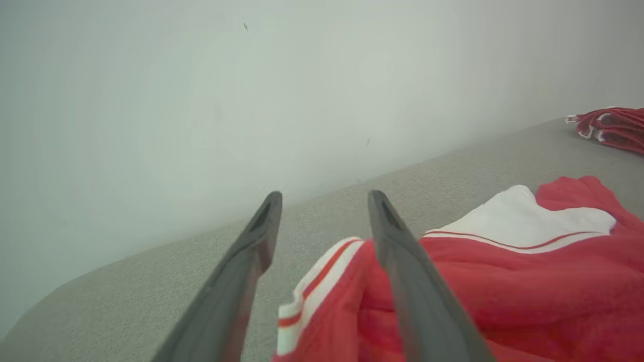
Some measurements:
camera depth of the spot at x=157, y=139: 40 cm.
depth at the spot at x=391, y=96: 50 cm.
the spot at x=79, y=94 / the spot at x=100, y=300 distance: 30 cm.
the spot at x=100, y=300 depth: 27 cm.
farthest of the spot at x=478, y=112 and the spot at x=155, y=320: The spot at x=478, y=112.
